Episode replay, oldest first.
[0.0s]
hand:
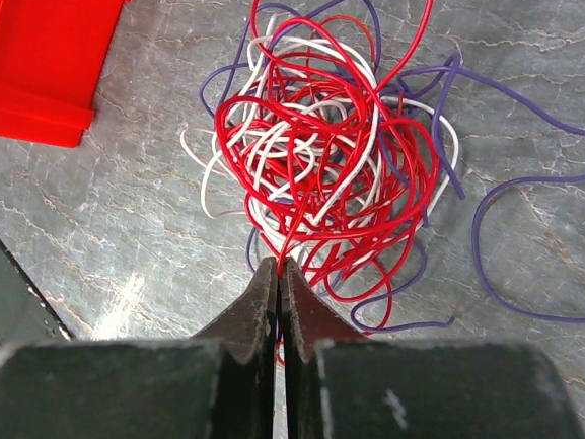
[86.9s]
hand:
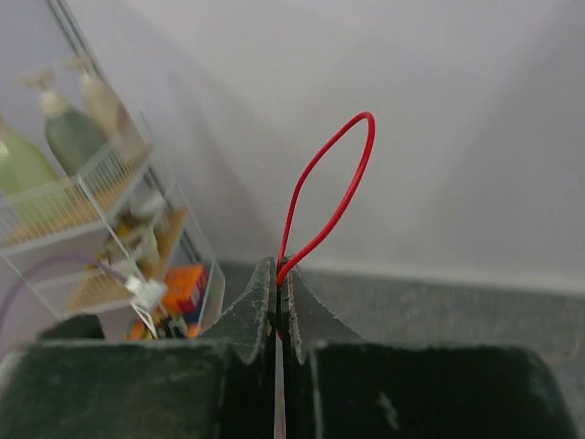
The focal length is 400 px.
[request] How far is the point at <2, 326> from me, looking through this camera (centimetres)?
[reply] 77.3 centimetres
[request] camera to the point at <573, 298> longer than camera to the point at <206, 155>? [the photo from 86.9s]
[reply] no
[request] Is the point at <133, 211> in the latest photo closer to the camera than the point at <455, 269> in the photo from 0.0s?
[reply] no
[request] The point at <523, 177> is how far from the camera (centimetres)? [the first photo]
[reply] 16.8 centimetres
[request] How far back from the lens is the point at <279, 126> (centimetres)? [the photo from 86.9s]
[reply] 81.4 centimetres
